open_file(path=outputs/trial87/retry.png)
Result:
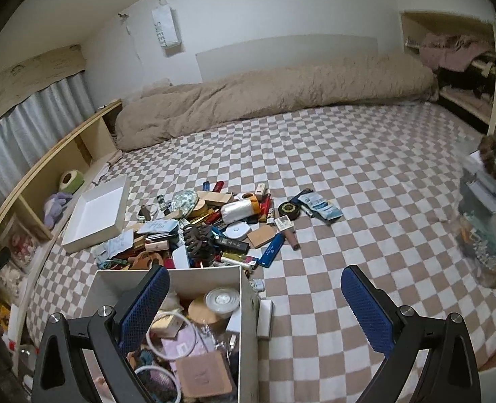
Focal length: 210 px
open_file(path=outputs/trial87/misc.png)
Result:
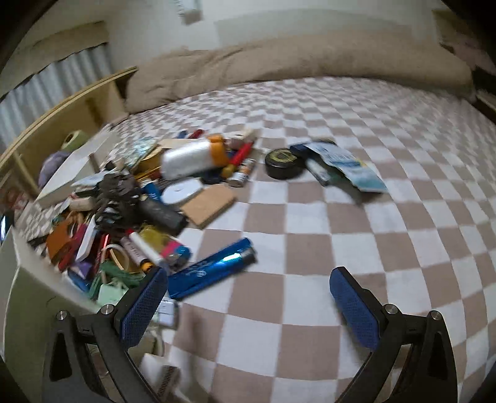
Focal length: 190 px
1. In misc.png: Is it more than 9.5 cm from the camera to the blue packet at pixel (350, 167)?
yes
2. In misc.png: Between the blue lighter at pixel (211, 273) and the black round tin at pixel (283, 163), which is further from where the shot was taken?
black round tin
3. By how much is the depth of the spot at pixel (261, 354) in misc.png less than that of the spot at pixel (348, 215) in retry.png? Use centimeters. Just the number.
33.2
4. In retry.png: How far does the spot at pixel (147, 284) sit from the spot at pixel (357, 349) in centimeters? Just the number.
31.5
